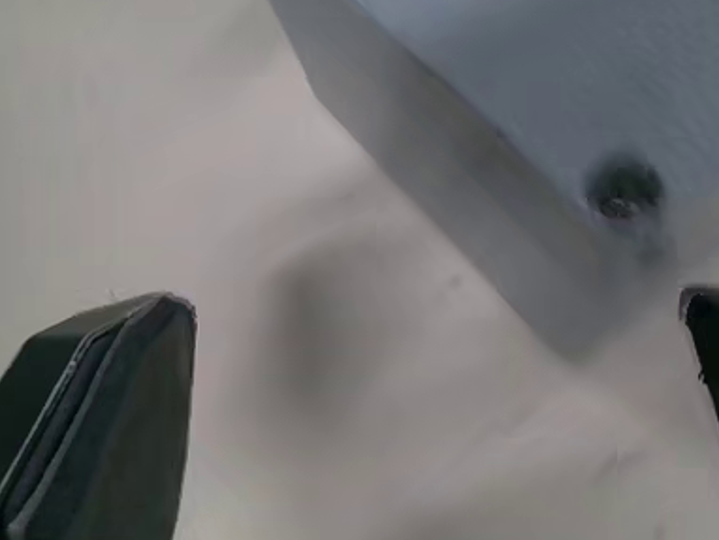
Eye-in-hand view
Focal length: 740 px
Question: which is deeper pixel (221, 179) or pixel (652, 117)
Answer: Pixel (221, 179).

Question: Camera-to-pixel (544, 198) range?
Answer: 0.081 m.

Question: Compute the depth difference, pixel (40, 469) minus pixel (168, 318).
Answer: -0.031 m.

